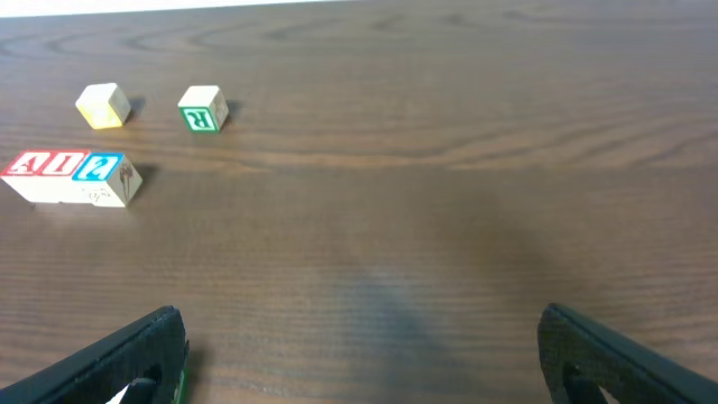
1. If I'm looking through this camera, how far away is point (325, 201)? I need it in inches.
10.9in, roughly.
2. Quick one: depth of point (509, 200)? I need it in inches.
Its depth is about 10.4in.
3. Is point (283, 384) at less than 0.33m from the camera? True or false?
True.
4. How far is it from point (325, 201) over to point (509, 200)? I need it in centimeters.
That's roughly 13.5cm.
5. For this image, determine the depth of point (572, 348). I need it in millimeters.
Roughly 78mm from the viewpoint.
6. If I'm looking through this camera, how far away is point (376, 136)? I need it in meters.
About 0.321m.
